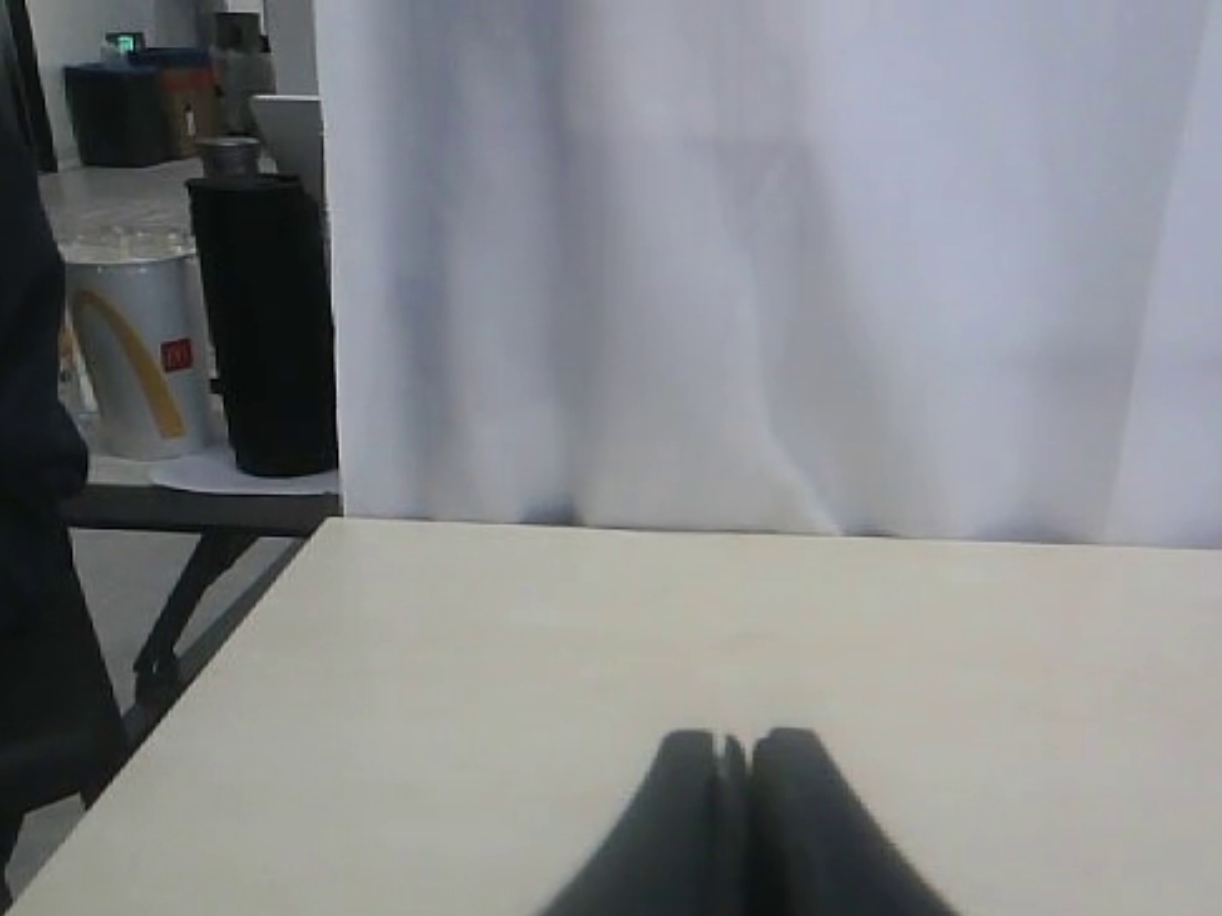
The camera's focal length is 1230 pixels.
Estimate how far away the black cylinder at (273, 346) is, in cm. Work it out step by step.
Real span ~ 18.0 cm
Opposite edges: (250, 177), (292, 476)
Span in pixels = sqrt((292 - 250)**2 + (476 - 177)**2) = 302 px
Distance = focal length * real span / span in pixels = 1230 * 18.0 / 302 = 73.3 cm
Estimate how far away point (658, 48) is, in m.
0.56
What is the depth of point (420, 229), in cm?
60.2
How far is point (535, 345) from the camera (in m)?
0.63
